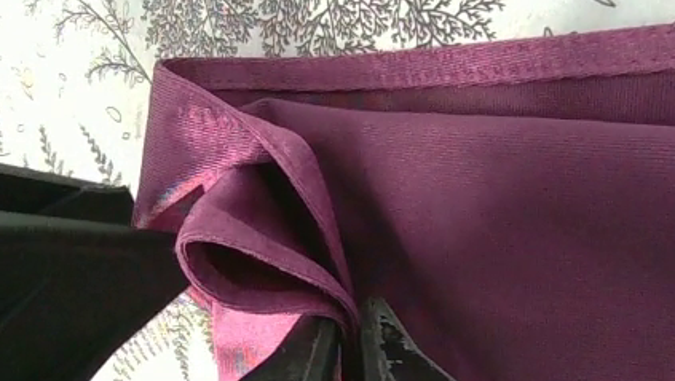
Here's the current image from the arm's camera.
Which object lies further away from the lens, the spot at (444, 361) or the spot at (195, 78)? the spot at (195, 78)
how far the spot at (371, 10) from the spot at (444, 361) 0.078 meters
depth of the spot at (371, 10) 0.155 meters
